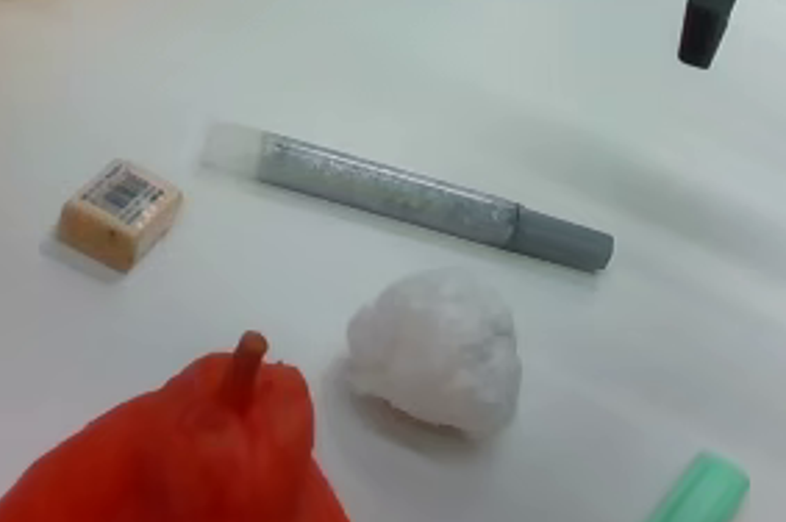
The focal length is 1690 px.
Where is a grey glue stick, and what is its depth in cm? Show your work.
Position in the image: (409, 198)
Edge pixels: (207, 142), (611, 254)
Apparent size = sqrt((611 - 207)^2 + (254 - 142)^2) = 419 px
Real size ≈ 12.8 cm
Depth = focal length * real size / apparent size = 1690 * 12.8 / 419 = 51.6 cm
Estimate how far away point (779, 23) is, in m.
0.790
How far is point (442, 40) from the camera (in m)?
0.645
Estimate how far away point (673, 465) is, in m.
0.452
